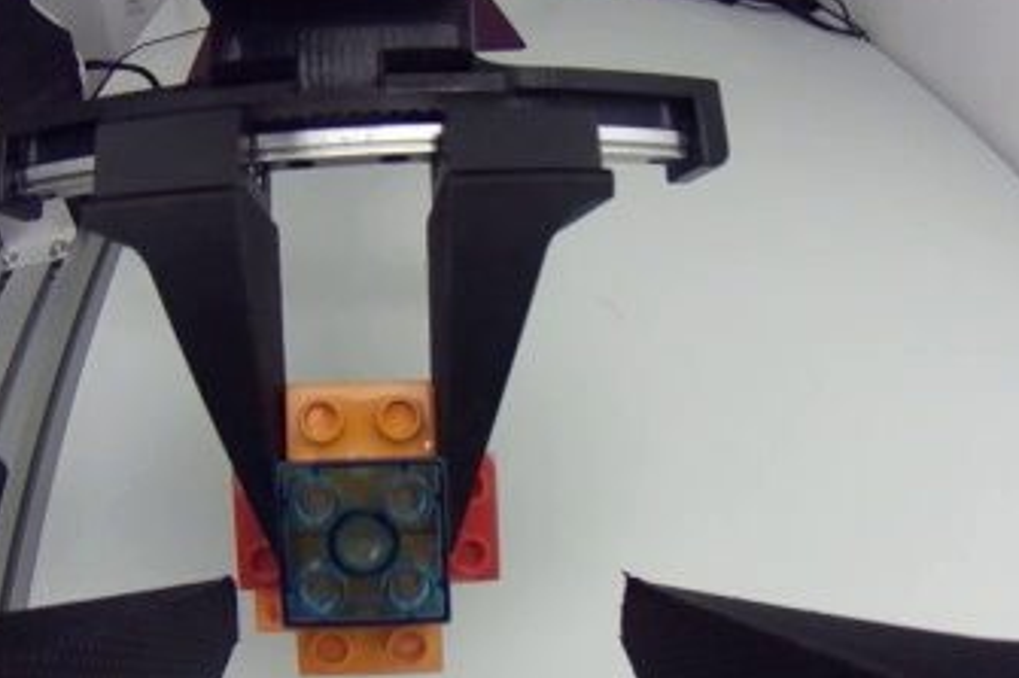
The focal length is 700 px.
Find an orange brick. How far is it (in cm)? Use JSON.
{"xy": [339, 652], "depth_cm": 13.7}
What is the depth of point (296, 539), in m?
0.12
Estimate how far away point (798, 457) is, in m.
0.32
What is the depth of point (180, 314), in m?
0.12
